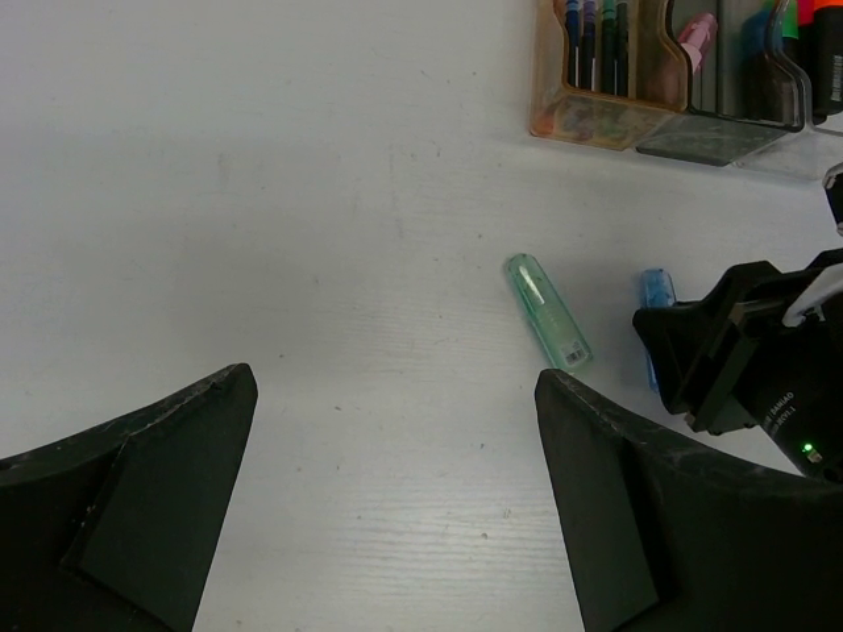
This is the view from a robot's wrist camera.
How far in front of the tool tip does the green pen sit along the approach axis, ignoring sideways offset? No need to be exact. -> 5 in
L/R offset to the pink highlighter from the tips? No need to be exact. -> 8 in to the right
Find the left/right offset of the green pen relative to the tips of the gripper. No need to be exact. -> 4 in to the right
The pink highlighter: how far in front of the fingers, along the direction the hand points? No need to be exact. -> 13 in
